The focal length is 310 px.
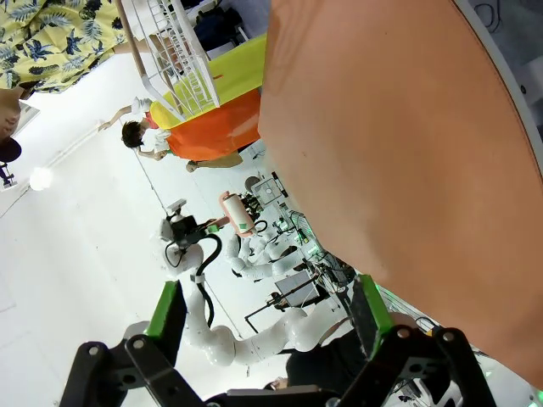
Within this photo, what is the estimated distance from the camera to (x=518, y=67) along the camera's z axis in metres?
0.606

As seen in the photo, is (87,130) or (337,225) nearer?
(337,225)

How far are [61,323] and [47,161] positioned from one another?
2300 mm

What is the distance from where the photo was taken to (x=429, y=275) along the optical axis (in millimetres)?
429

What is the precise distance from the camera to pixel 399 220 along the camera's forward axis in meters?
0.446

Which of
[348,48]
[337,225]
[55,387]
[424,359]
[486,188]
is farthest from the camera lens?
[55,387]

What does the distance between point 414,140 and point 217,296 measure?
395.8 cm

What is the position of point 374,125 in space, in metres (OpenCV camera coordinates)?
(0.132, -0.107, 0.370)

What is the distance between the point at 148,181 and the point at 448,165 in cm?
426.6

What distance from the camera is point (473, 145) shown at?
0.708 ft

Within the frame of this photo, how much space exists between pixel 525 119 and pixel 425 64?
100 millimetres

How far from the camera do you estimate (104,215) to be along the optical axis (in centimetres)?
378.7

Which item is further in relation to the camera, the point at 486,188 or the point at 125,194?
the point at 125,194

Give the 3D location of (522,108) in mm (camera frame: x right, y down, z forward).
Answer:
(173, -70, 153)

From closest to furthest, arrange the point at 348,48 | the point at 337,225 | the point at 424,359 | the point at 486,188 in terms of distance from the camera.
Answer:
the point at 424,359 → the point at 486,188 → the point at 348,48 → the point at 337,225

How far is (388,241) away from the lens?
541 millimetres

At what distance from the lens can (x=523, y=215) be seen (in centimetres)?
18.8

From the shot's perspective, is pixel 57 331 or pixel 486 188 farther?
pixel 57 331

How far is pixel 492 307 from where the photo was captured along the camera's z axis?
0.283 m

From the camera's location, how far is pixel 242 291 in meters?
4.001

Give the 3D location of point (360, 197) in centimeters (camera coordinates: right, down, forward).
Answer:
(16.8, -2.4, 57.0)

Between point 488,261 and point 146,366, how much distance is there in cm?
32.2

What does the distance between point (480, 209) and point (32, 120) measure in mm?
3993
